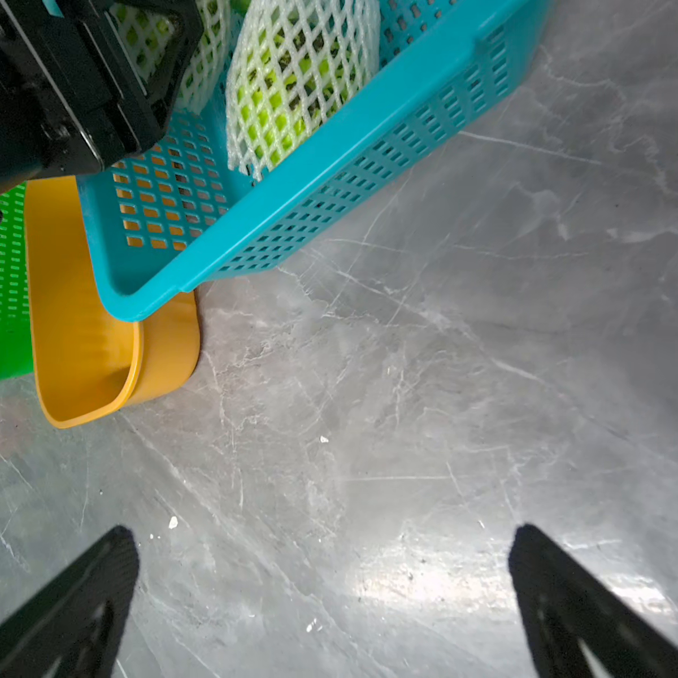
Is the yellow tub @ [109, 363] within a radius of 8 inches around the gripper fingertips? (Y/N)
N

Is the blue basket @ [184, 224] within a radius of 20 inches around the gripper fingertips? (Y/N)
Y

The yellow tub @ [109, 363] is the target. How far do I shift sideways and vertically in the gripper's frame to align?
left 8.1 inches and down 4.3 inches

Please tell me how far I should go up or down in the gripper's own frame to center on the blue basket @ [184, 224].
up 1.4 inches

